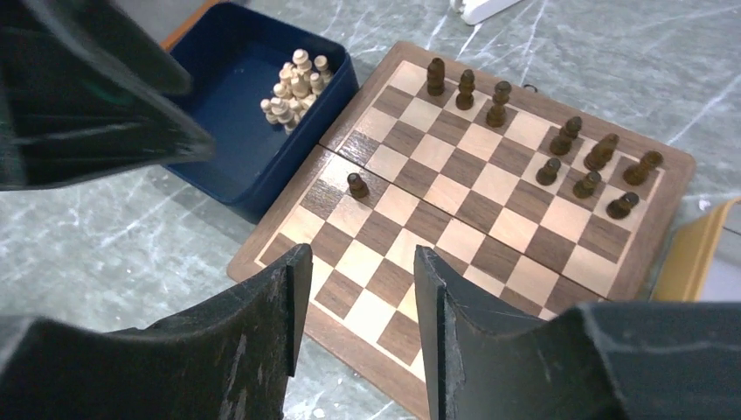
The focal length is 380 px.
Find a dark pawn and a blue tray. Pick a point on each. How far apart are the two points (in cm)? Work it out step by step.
Dark pawn: at (621, 206), depth: about 28.2 cm
Blue tray: at (235, 48), depth: about 45.5 cm
Gap across the image: about 40.2 cm
Depth gap = 45.5 - 28.2 = 17.3 cm
Total distance = sqrt(gap across the image^2 + depth gap^2) = sqrt(40.2^2 + 17.3^2) = 43.8 cm
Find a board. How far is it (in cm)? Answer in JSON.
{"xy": [531, 241], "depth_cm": 29.9}
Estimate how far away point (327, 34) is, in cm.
44.4
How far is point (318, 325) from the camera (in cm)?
30.1
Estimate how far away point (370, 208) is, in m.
0.329
